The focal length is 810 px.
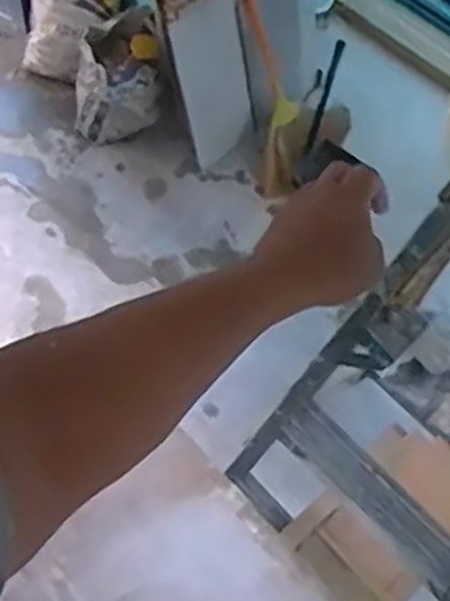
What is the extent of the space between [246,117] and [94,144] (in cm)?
53.7

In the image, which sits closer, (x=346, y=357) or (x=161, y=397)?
(x=161, y=397)

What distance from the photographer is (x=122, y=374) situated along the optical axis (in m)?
0.486

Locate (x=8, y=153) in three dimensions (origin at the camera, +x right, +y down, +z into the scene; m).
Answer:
(-0.739, -0.502, 2.713)

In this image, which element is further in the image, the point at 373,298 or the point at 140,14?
the point at 140,14

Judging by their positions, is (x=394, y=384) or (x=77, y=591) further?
(x=77, y=591)

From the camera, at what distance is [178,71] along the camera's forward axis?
2.646 m

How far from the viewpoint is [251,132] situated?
9.201ft

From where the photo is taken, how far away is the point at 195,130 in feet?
9.117

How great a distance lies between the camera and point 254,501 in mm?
1459

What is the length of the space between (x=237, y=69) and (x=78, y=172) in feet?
2.151

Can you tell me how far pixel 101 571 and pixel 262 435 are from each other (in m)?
0.366

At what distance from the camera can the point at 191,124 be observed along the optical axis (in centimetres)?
275.5

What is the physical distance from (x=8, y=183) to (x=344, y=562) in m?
1.792

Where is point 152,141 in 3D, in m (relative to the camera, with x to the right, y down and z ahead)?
(-0.255, -0.555, 2.793)

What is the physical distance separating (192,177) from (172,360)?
2.344 metres

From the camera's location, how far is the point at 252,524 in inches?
56.90

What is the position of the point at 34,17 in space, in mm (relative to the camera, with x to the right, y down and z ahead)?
(-665, -988, 2738)

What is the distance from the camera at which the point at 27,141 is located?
2.660 m

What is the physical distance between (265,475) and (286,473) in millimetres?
65

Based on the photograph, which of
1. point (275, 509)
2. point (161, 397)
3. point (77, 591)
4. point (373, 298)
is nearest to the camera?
point (161, 397)

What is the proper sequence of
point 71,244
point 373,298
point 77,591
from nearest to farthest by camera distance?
point 373,298, point 77,591, point 71,244

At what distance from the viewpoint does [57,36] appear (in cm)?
274.9
